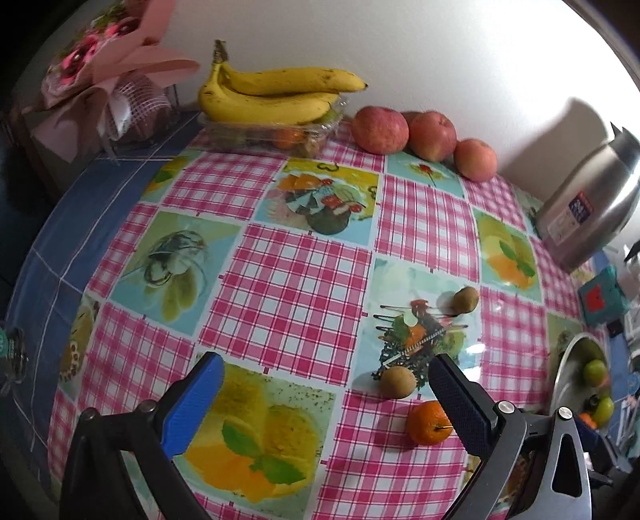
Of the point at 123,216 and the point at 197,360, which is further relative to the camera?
the point at 123,216

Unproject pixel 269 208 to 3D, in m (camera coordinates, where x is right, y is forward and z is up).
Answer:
(-0.058, 0.246, 0.078)

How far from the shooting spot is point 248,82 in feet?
0.76

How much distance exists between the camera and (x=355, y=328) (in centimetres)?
20.2

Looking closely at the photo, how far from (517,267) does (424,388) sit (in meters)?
0.21

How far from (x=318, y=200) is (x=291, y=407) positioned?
203 millimetres

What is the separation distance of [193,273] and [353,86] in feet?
0.98

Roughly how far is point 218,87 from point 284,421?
15.10 inches

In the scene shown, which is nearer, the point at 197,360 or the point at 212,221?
the point at 197,360

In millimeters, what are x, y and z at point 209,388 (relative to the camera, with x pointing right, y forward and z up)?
(-52, 95, -48)

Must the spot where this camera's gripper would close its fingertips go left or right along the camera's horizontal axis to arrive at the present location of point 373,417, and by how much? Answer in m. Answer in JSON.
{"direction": "right", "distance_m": 0.039}

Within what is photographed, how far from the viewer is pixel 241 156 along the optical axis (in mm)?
287

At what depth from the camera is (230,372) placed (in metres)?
0.18

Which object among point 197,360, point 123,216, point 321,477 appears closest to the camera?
point 321,477

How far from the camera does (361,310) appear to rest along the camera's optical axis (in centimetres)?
21.0

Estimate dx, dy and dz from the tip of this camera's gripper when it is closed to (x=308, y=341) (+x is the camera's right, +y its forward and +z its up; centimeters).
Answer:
(-1.3, 6.4, -1.3)

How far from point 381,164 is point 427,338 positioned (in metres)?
0.23

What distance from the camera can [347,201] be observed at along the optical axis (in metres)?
0.26

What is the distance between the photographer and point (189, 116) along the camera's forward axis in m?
0.35

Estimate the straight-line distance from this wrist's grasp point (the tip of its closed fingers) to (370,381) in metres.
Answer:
0.08

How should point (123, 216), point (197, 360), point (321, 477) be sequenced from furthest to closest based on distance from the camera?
point (123, 216)
point (197, 360)
point (321, 477)

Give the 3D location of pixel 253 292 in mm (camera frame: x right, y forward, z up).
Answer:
(-62, 208, -9)

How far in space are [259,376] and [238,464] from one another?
3.05 inches

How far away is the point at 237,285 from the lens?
20.9 cm

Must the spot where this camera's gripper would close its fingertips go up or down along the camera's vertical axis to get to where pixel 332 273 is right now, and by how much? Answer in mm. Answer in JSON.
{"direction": "up", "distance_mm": 43}

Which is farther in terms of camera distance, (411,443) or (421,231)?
(421,231)

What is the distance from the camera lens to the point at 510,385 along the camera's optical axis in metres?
0.18
